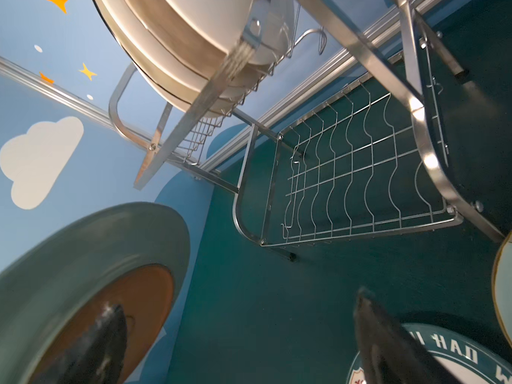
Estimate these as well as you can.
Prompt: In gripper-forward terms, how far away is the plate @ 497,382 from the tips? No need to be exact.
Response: 6 centimetres.

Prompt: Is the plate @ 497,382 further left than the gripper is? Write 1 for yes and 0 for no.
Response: 0

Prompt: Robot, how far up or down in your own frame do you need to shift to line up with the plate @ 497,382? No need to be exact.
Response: 16 centimetres down.

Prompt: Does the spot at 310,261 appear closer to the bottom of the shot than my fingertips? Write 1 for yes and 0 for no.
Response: 0.

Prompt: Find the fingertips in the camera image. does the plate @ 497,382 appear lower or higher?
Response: Lower.

